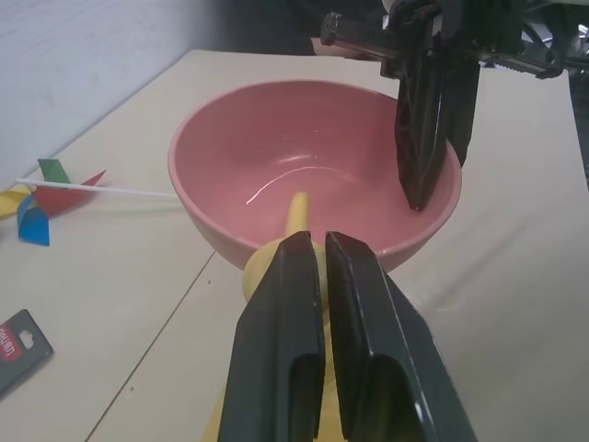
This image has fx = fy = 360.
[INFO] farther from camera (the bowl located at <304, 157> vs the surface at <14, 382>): the surface at <14, 382>
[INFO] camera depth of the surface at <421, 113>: 0.160 m
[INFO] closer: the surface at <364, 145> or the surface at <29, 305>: the surface at <364, 145>
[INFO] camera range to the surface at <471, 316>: 0.290 m
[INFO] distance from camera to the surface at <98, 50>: 0.608 m
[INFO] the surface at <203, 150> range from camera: 0.186 m
